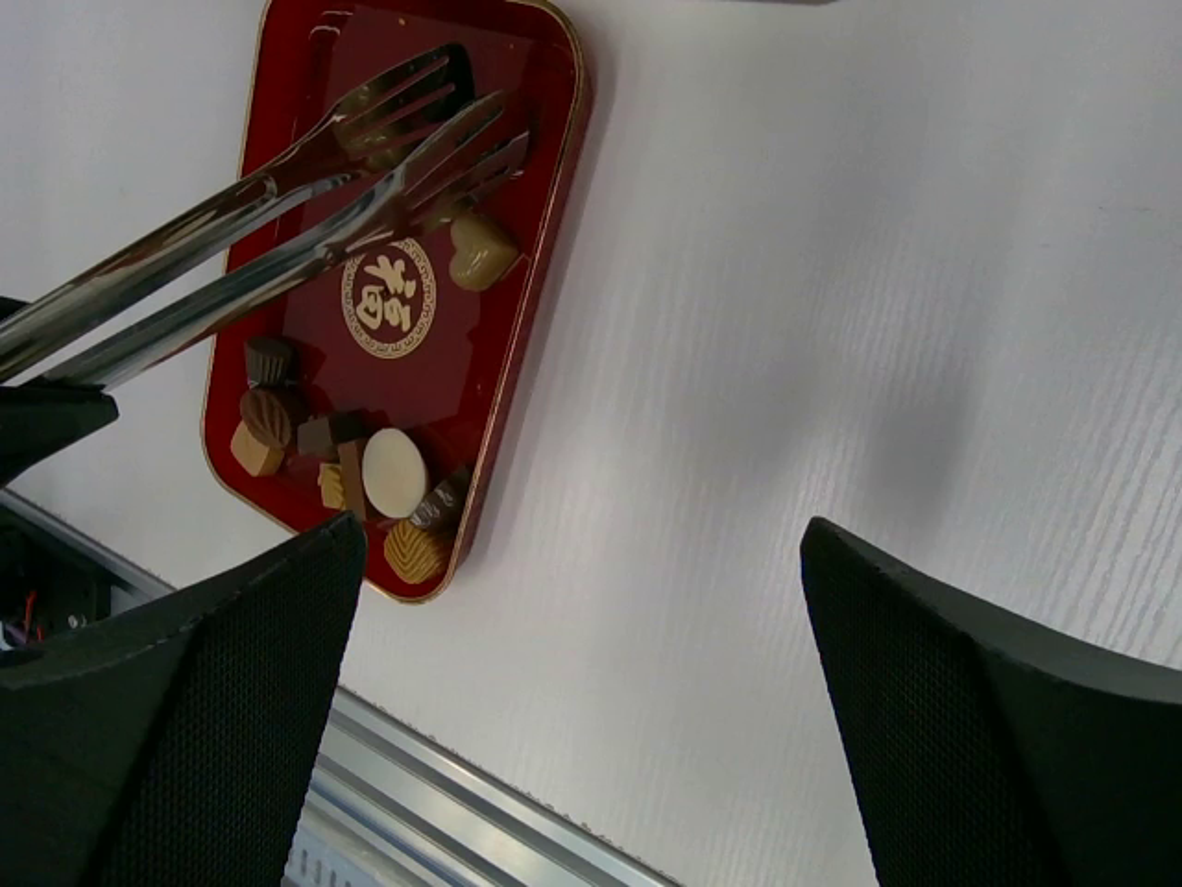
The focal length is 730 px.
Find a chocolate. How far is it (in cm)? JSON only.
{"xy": [440, 509], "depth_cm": 29.3}
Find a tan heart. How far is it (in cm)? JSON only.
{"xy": [486, 254], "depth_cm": 27.8}
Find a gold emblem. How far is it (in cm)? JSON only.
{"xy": [388, 285], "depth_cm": 31.5}
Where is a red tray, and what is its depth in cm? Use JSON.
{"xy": [446, 388], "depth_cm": 30.7}
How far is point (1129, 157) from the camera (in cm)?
19.1
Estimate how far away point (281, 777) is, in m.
0.11
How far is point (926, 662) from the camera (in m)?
0.09
